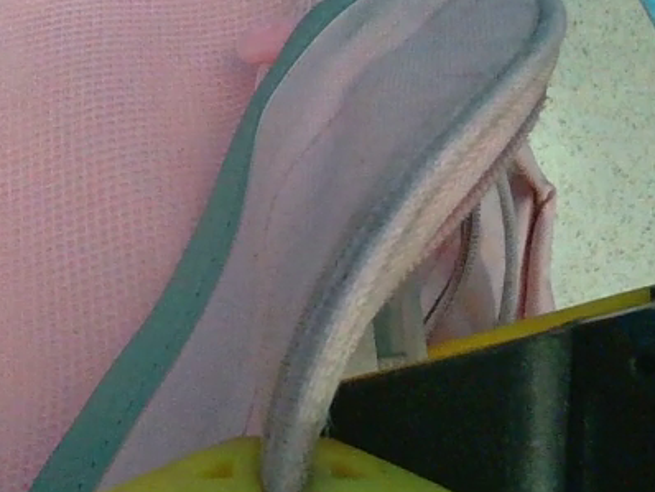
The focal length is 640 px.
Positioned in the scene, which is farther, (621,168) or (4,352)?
(621,168)

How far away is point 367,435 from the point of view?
0.09m

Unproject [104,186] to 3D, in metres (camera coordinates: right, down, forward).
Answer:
(-0.056, -0.015, 0.156)

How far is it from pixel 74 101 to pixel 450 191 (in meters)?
0.11

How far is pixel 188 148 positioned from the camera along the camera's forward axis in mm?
167

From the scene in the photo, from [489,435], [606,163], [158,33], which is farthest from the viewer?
[606,163]

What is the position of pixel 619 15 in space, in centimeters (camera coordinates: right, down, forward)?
(19.5, -15.5, 44.3)

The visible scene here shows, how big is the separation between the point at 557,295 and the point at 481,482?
283 mm

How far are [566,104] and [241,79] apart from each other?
0.27 metres

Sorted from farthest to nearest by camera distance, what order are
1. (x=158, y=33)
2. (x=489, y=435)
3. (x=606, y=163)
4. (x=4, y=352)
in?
(x=606, y=163) > (x=158, y=33) > (x=4, y=352) > (x=489, y=435)

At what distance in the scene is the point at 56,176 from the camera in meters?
0.15

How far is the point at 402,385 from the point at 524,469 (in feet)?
0.06

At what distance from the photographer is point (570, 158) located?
38.0cm

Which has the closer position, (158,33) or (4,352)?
(4,352)

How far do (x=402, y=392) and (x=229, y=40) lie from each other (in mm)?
125

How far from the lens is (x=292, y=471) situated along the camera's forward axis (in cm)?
7.6

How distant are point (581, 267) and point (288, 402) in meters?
0.32

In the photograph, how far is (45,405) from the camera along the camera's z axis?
0.14 meters

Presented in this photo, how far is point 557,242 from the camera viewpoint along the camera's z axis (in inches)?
14.08

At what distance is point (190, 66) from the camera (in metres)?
0.17

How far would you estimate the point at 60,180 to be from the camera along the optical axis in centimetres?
15.3

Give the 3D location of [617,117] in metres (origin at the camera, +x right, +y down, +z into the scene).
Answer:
(0.181, -0.080, 0.415)
